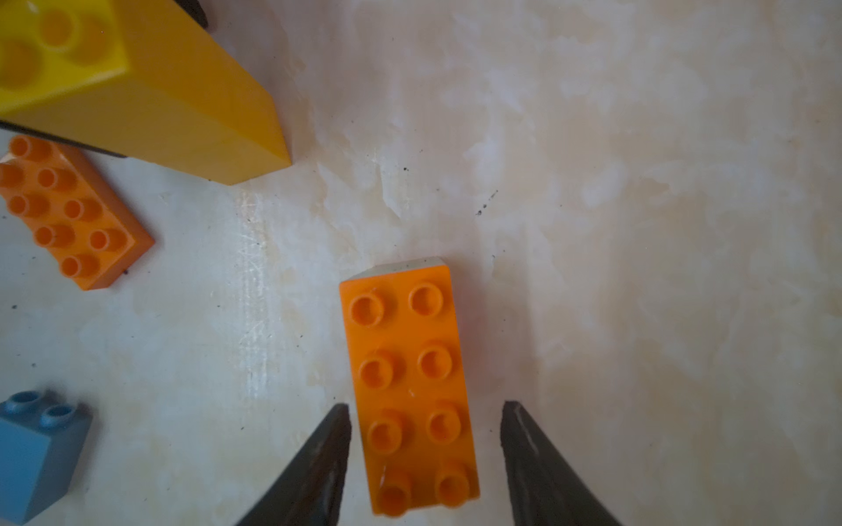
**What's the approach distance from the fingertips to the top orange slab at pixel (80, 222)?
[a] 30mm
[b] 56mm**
b

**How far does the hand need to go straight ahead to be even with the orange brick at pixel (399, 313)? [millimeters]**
6mm

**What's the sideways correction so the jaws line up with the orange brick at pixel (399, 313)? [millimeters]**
7mm to the left

